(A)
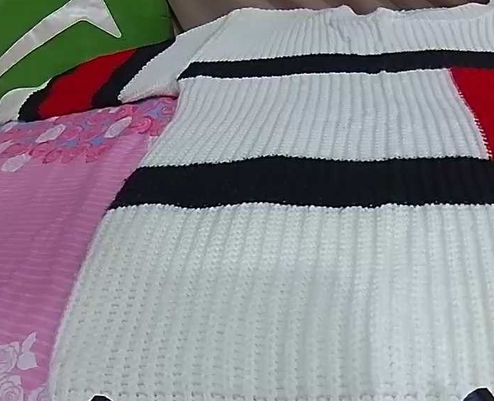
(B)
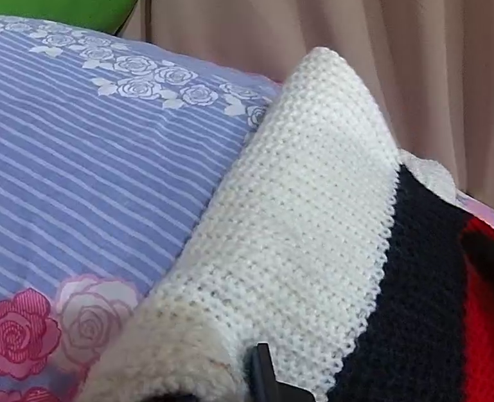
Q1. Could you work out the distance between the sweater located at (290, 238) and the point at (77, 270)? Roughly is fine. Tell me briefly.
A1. Straight-line distance, the sweater located at (290, 238) to the point at (77, 270): 69 millimeters.

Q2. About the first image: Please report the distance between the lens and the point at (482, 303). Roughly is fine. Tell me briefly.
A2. The point at (482, 303) appears at a camera distance of 123 millimeters.

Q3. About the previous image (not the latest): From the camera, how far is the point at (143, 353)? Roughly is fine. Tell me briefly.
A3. The range from the camera to the point at (143, 353) is 135 millimeters.

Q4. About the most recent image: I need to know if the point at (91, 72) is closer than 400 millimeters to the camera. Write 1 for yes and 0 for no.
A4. 1

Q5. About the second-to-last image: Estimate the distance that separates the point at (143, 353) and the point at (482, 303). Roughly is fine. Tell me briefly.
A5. A string stretched from the point at (143, 353) to the point at (482, 303) would measure 113 millimeters.

